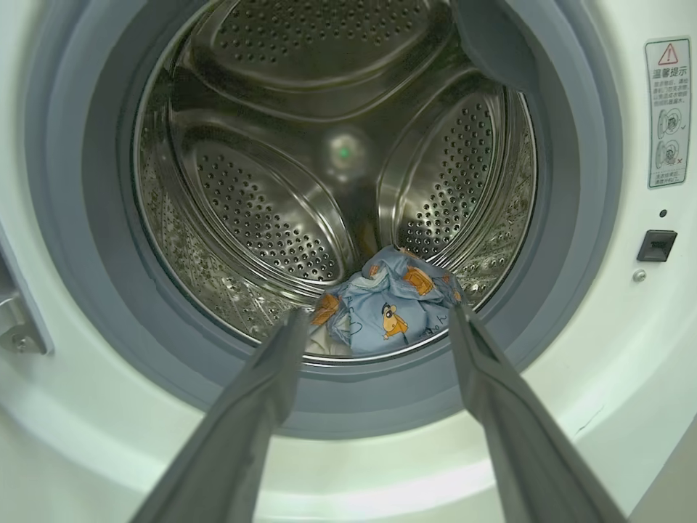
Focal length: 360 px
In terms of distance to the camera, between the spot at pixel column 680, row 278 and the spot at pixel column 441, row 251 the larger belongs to the spot at pixel column 441, row 251.
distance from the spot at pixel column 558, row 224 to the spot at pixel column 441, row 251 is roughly 34.7 centimetres
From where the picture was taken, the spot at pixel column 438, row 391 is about 25.8 centimetres away.
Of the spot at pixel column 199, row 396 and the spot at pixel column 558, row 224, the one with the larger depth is the spot at pixel column 199, row 396.
